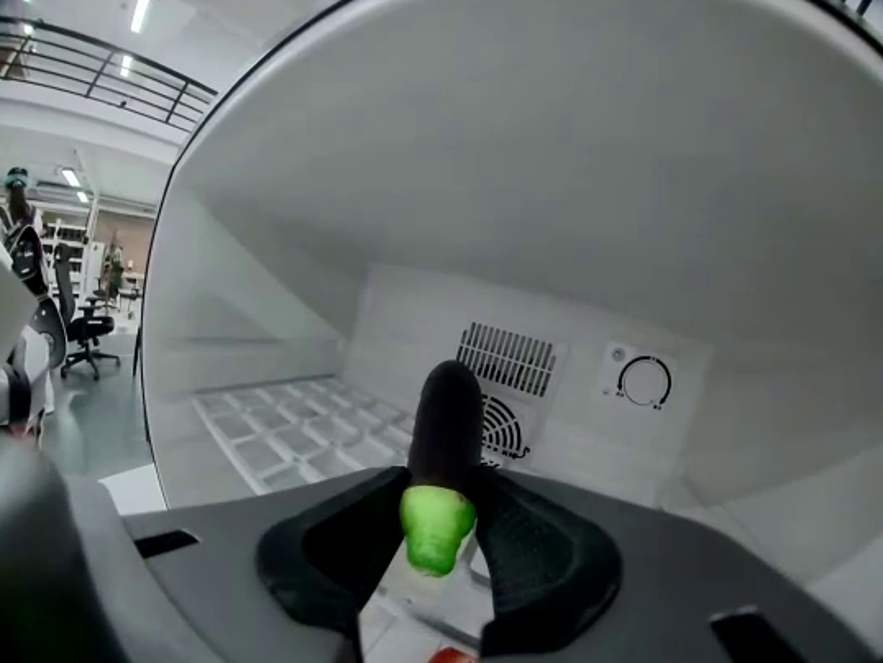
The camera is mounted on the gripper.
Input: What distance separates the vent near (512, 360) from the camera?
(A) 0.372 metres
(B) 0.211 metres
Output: (B) 0.211 metres
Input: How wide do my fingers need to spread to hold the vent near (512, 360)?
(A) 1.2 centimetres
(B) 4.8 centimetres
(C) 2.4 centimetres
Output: (B) 4.8 centimetres
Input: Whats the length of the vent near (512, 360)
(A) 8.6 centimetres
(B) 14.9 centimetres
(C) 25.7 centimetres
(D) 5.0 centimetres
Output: (A) 8.6 centimetres
